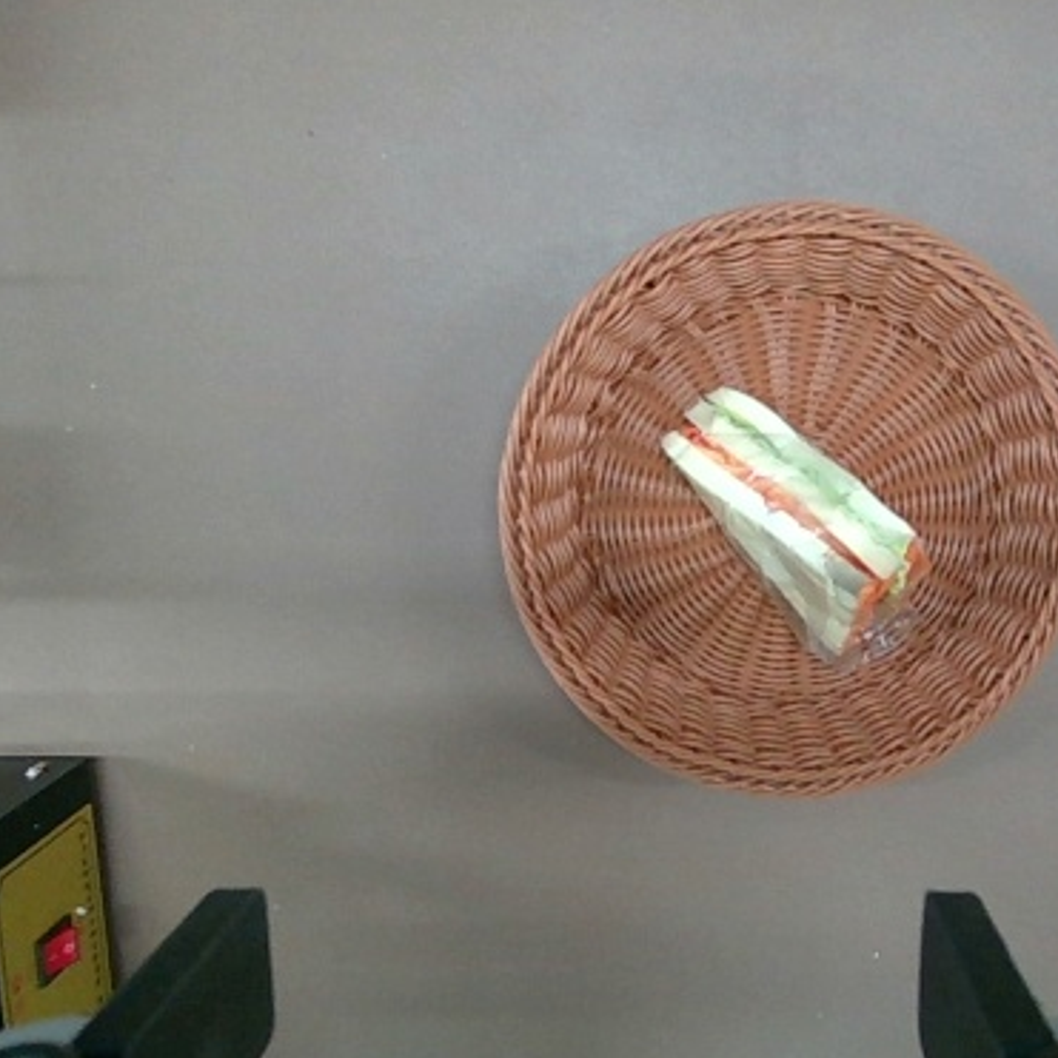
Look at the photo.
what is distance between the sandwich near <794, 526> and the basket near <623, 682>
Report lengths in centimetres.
13.7 centimetres.
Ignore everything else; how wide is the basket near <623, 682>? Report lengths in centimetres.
29.3 centimetres.
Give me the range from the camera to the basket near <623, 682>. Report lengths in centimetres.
57.2 centimetres.
